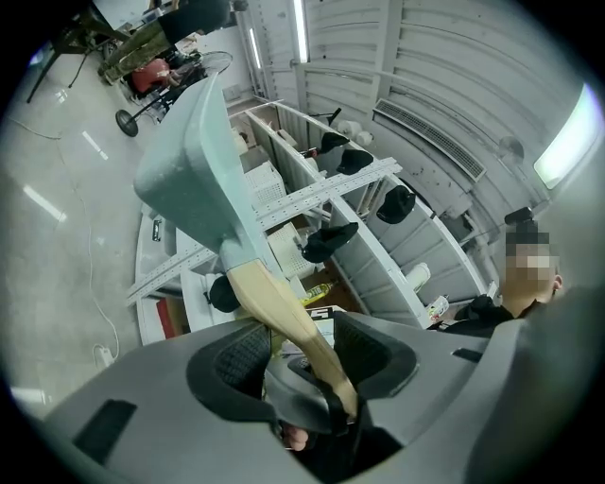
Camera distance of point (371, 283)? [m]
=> 0.759 meters
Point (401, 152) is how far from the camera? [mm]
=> 1176 millimeters
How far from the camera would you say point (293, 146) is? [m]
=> 1.076 meters
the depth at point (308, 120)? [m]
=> 1.161 meters
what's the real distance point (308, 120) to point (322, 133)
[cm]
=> 25.8 centimeters
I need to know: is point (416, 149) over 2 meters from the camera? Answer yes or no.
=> no
